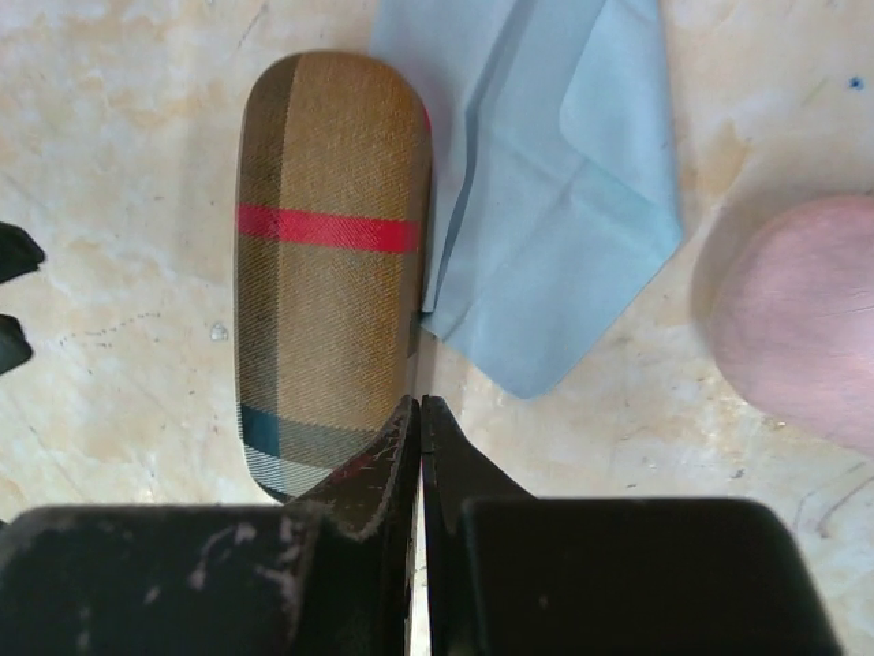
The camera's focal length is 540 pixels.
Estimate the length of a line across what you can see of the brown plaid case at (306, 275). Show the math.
Actual span: about 6.0 cm
Opposite edges: (236, 271), (420, 282)
Span in the image = sqrt((420 - 236)^2 + (282 - 271)^2) = 184 px
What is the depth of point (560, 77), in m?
0.164
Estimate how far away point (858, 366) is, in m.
0.127
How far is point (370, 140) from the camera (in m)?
0.154
